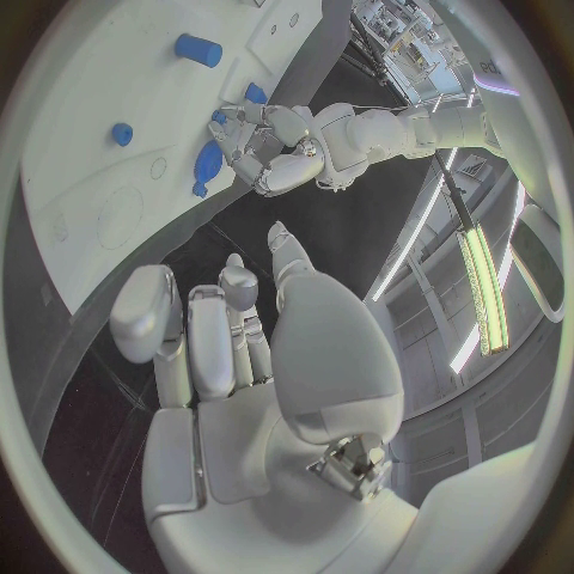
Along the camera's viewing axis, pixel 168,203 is 19.5 cm out.
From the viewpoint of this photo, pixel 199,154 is 19.5 cm away.
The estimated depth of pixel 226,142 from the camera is 17.8 cm.
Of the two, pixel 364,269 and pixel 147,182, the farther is pixel 364,269.
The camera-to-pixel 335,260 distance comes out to 116.2 cm.
